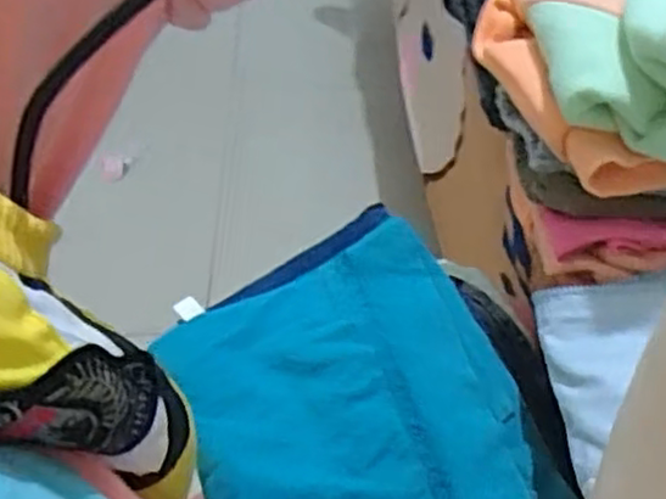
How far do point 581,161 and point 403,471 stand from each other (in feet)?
0.702

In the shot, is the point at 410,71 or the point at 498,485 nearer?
the point at 498,485

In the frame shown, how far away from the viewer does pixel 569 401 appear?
1.536ft

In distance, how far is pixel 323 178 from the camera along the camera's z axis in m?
1.517

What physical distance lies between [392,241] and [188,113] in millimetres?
1043

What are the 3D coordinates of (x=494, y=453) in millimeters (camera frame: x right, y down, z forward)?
(101, 127, 510)

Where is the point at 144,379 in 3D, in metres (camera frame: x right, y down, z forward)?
(-0.055, 0.039, 0.258)

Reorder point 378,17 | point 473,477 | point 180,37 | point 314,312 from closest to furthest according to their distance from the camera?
point 473,477 < point 314,312 < point 180,37 < point 378,17

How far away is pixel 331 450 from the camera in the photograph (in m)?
0.511

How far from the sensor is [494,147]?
3.065 ft

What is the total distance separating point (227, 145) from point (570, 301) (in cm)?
110.4

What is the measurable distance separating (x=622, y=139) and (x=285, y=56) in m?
1.178

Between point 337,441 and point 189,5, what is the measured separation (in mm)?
314

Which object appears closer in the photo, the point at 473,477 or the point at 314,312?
the point at 473,477

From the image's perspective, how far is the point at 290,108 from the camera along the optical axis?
1.558 meters

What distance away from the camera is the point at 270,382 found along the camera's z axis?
1.746ft

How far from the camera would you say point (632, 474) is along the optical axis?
339 mm

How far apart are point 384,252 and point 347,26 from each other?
4.365 feet

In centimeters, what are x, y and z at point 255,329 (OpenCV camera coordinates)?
(-4.9, 5.2, 55.4)

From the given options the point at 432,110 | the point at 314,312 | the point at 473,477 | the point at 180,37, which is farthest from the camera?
the point at 180,37

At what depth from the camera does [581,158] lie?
0.472 metres

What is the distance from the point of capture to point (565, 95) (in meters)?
0.462

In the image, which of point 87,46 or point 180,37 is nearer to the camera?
point 87,46
